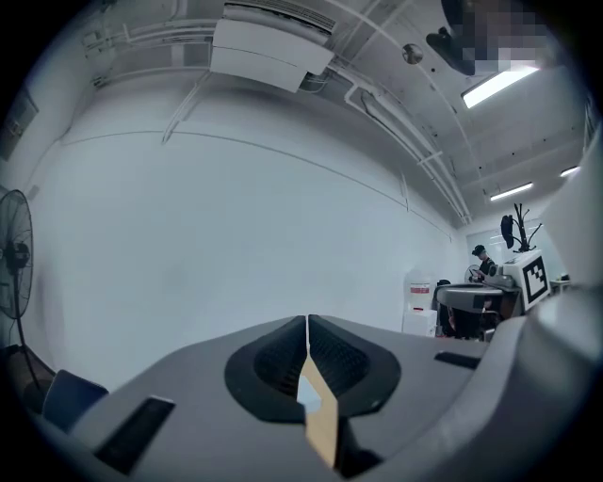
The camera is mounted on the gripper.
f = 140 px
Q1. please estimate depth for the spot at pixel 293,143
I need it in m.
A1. Around 1.056 m

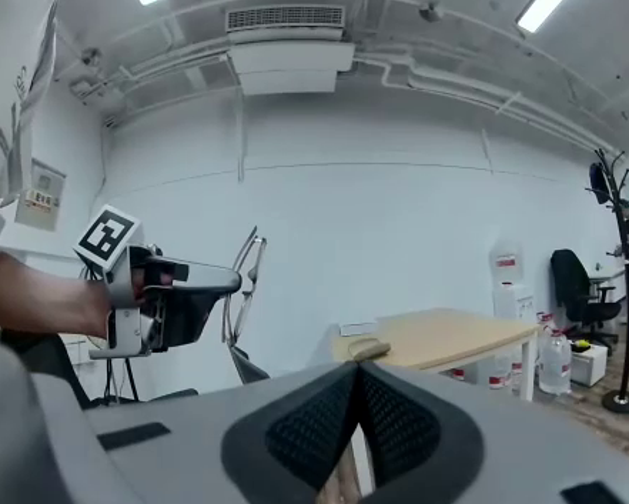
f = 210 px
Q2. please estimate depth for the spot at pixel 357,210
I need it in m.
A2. Around 1.806 m

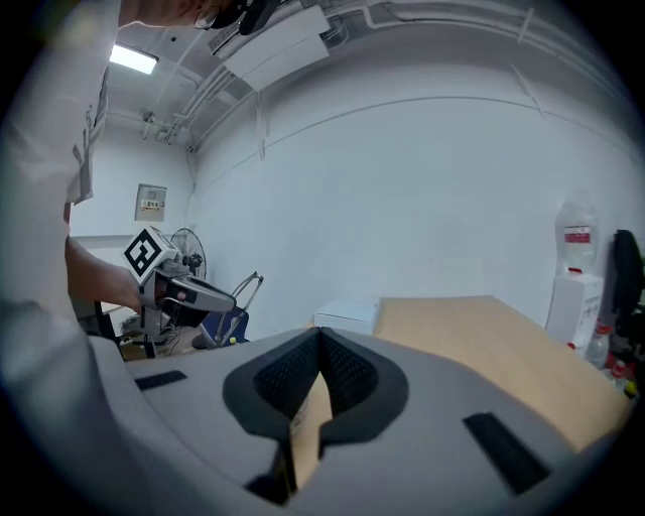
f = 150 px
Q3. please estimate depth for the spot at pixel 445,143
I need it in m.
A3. Around 0.671 m

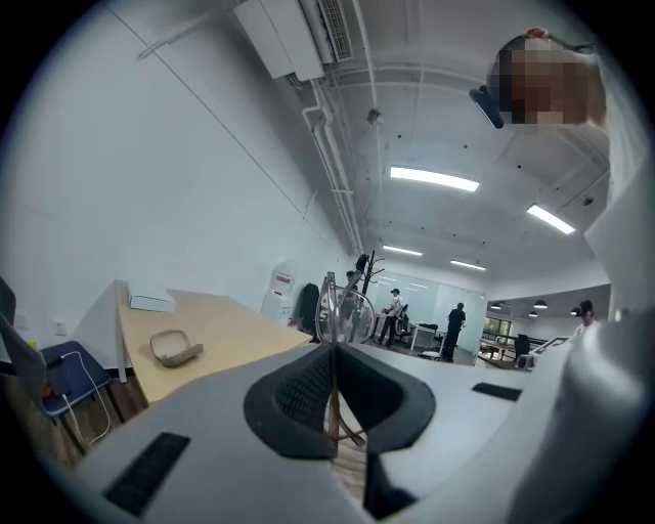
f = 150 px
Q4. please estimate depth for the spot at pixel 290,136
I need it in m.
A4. Around 1.654 m

